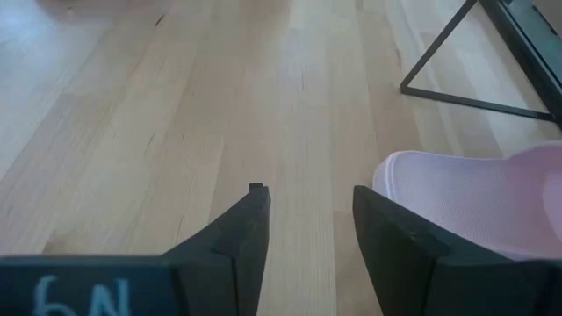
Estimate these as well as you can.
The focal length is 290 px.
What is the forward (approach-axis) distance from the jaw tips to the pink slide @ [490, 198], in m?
Around 0.119m to go.
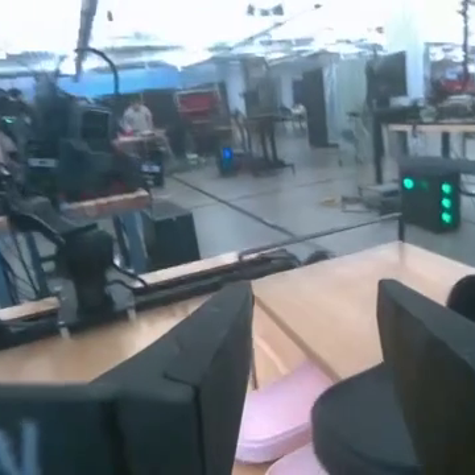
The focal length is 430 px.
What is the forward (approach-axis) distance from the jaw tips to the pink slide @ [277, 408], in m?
Around 0.252m to go.
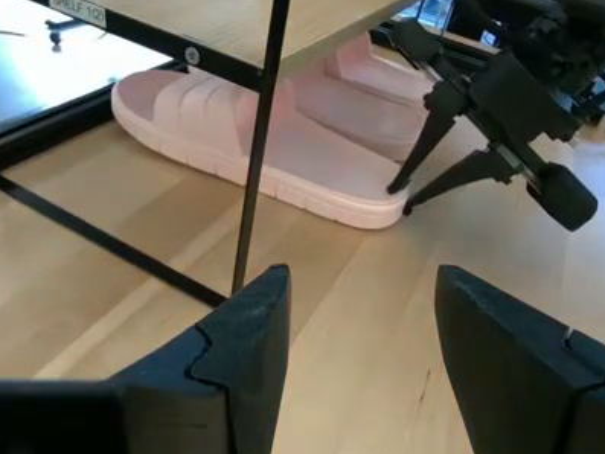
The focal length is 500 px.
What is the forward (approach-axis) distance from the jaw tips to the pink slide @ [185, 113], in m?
Around 0.297m to go.
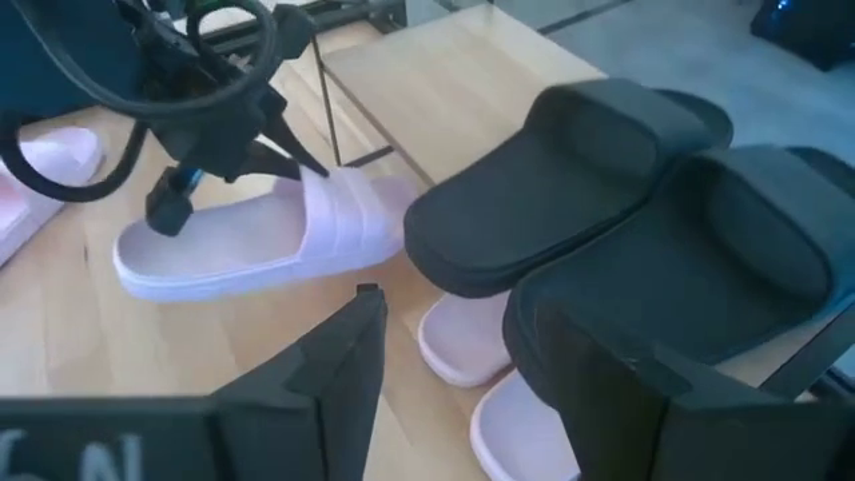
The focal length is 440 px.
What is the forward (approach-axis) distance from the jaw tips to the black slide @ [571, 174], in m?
Around 0.171m to go.
